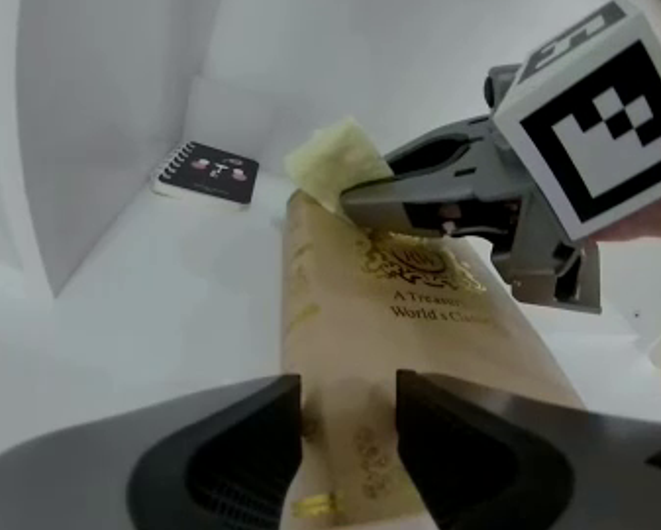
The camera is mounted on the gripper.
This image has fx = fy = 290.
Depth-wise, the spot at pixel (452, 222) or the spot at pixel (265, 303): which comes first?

The spot at pixel (452, 222).

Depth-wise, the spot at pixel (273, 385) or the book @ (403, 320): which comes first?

The spot at pixel (273, 385).

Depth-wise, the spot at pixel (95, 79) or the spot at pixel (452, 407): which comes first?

The spot at pixel (452, 407).

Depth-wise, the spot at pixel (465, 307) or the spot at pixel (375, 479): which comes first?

The spot at pixel (375, 479).

